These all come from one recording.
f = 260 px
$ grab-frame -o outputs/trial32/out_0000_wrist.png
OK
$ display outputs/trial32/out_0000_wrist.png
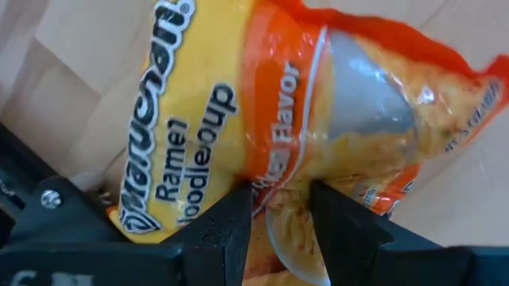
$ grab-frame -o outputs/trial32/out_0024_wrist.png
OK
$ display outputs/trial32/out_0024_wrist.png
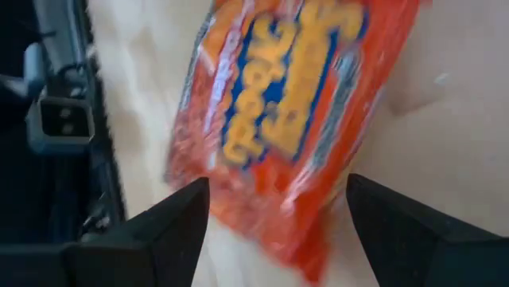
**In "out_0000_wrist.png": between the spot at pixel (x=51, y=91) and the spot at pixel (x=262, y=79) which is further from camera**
The spot at pixel (x=51, y=91)

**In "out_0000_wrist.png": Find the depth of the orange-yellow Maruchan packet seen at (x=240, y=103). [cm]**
8 centimeters

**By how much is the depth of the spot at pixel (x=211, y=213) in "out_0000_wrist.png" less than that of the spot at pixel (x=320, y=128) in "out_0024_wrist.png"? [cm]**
3 centimeters

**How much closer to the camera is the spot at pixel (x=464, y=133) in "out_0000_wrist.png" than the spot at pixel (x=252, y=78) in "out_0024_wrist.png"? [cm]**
4 centimeters

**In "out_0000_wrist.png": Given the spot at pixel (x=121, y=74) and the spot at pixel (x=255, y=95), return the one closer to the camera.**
The spot at pixel (x=255, y=95)

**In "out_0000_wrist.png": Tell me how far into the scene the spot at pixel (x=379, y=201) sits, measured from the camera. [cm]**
10 centimeters

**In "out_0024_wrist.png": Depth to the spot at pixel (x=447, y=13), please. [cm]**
11 centimeters

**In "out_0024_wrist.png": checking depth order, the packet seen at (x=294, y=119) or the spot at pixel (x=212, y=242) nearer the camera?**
The packet seen at (x=294, y=119)

